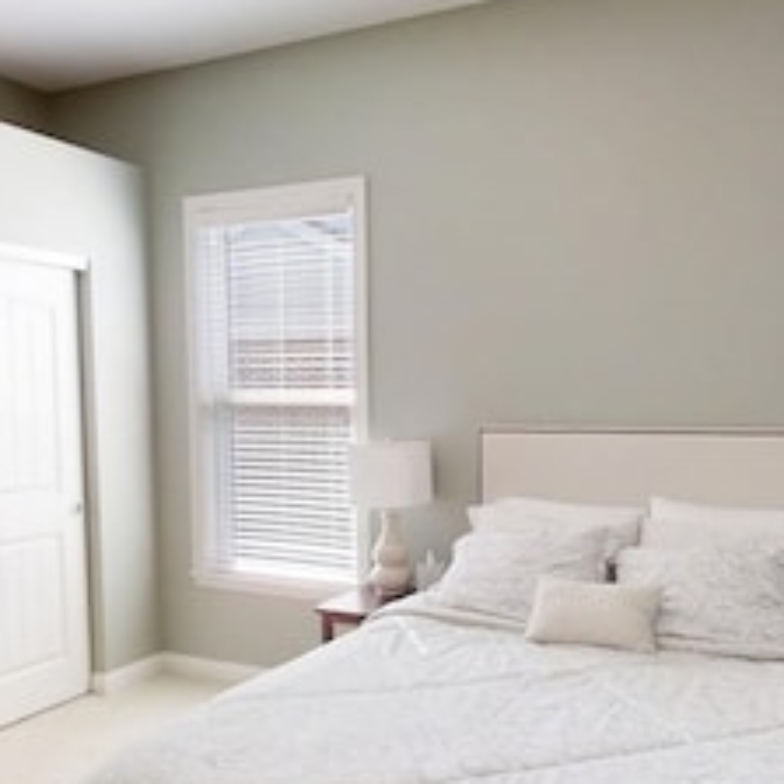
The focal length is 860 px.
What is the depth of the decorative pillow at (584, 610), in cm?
246.9
